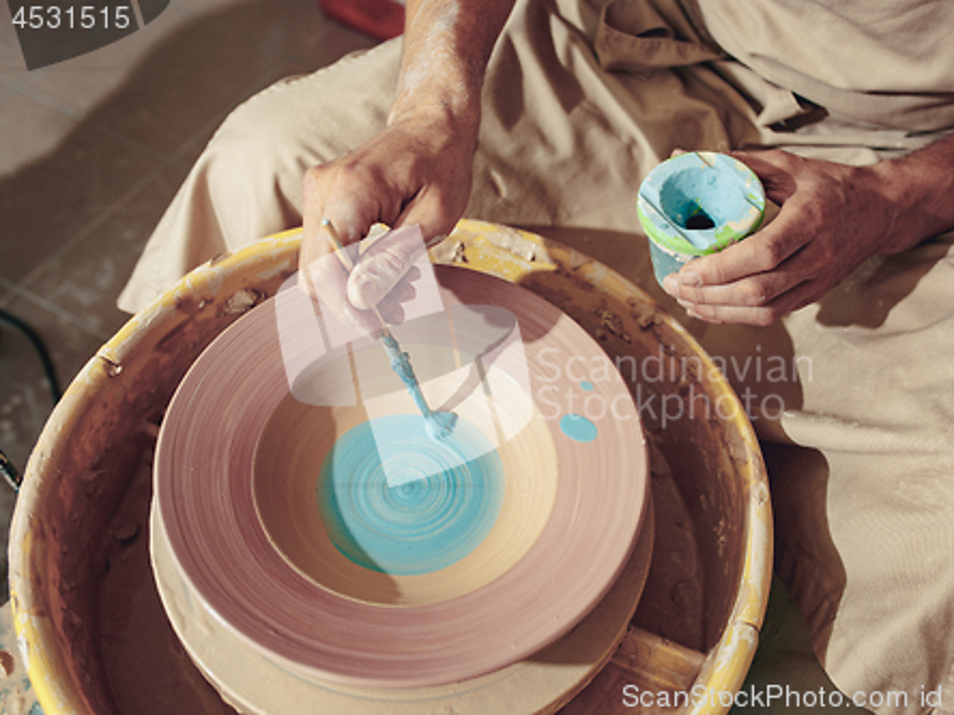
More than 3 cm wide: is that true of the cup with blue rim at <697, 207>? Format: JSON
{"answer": true}
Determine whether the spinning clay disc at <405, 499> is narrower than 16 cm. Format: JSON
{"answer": false}
